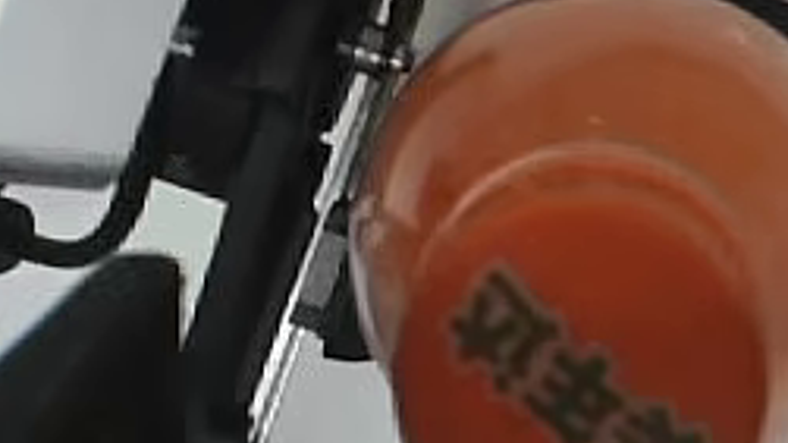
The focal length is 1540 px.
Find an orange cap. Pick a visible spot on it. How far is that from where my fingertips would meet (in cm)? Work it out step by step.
Where the fingertips would meet: pixel (529, 365), depth ≈ 12.1 cm
Orange cap: pixel (582, 353), depth ≈ 11.6 cm
Ahead = object depth - fingertip depth = 11.6 - 12.1 = -0.5 cm
Right of the fingertips ≈ 0.4 cm
Down from the fingertips ≈ -0.2 cm
Distance = √(ahead² + right² + down²) = √((-0.5)² + 0.4² + (-0.2)²) = 0.7 cm
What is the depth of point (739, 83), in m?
0.160
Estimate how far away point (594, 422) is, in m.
0.116
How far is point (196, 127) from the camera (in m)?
0.248
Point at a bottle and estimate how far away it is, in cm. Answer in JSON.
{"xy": [616, 227], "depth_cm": 11.7}
